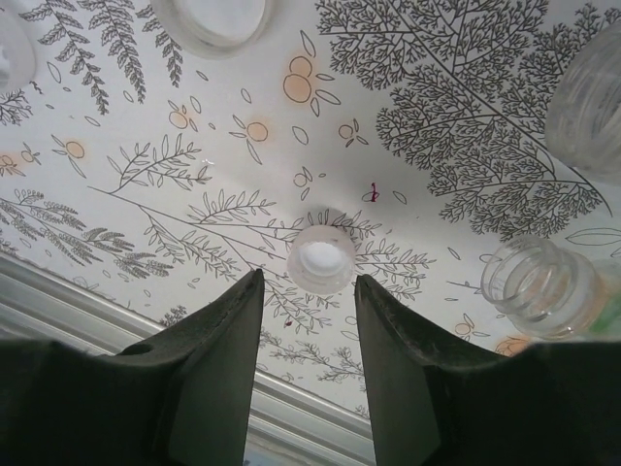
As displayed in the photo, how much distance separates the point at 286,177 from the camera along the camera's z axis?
163mm

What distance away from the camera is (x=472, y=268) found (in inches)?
6.72

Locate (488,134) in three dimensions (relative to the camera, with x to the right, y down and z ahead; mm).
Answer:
(65, -36, 140)

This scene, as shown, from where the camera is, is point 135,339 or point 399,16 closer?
point 399,16

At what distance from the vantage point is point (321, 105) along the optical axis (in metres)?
0.145

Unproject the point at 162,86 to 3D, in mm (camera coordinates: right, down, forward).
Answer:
(-60, -58, 151)

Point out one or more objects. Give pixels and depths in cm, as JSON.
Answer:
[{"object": "table", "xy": [456, 126], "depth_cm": 14.0}, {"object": "white cap", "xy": [320, 260], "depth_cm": 17.2}]

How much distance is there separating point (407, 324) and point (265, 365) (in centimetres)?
16.0

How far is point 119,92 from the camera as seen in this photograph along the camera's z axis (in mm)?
156

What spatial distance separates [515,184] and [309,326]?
0.123 m

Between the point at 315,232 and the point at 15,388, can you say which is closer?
the point at 15,388

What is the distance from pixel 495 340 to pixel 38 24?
24.4 cm

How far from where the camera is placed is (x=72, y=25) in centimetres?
14.5

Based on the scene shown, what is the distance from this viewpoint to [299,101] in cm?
14.5

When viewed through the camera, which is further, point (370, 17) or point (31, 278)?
point (31, 278)

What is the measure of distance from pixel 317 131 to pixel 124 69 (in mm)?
81

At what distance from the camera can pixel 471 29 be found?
0.124 meters

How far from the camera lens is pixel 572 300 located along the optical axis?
12.1 centimetres
